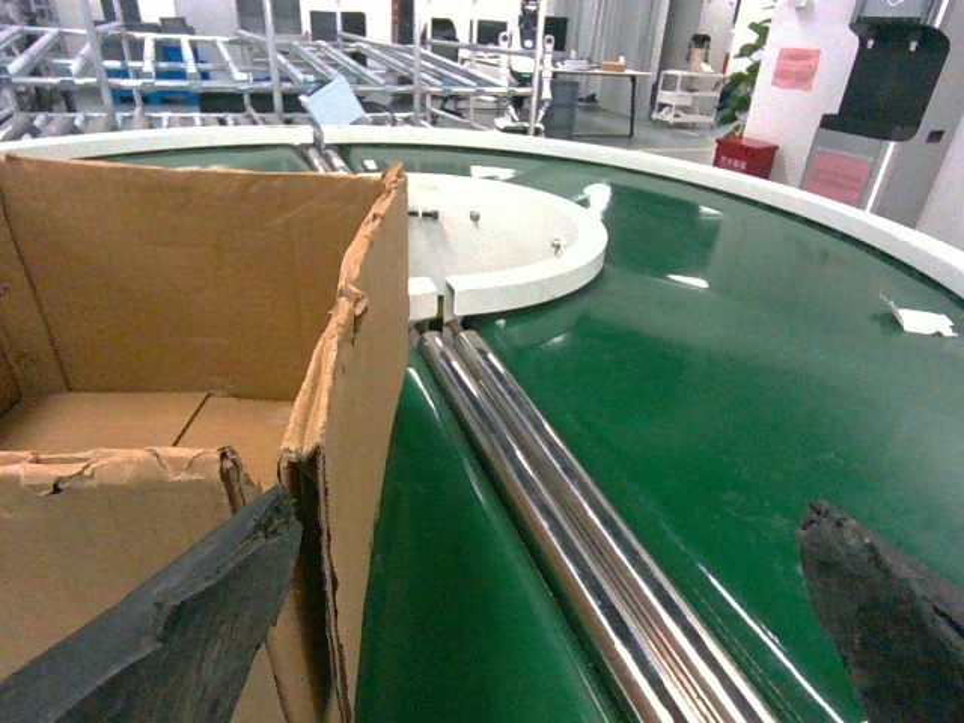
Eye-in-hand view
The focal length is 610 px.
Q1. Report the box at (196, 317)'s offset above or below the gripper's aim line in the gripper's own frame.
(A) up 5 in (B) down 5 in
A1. (B)

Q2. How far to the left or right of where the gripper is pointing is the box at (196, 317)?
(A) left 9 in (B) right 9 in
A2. (A)

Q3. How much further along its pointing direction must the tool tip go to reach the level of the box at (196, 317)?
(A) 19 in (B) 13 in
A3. (B)

